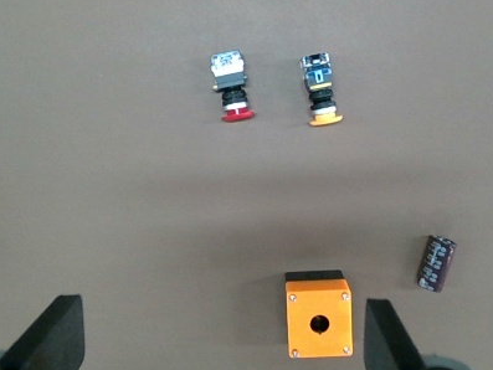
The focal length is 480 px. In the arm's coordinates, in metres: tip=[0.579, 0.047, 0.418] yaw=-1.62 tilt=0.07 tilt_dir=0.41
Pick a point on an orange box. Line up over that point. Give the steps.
Orange box: pixel (316, 294)
Where the gripper would land: (258, 165)
Gap right in the image ≈ 0.064 m
Gap up in the image ≈ -0.139 m
Image right, in the arm's axes = (cos(yaw), sin(yaw)) = (cos(-1.62), sin(-1.62)) = (-0.049, -0.999)
Image up, in the arm's axes = (-sin(yaw), cos(yaw)) = (0.999, -0.049)
Move = gap right × image right + gap up × image up = 0.064 × (-0.049, -0.999) + (-0.139) × (0.999, -0.049) = (-0.142, -0.057) m
Target = tip + move = (0.579, 0.047) + (-0.142, -0.057) = (0.437, -0.010) m
Length of the move = √((-0.142)² + (-0.057)²) = 0.153 m
Lined up before the move (within 0.02 m)? 0.153 ≥ 0.02, so no
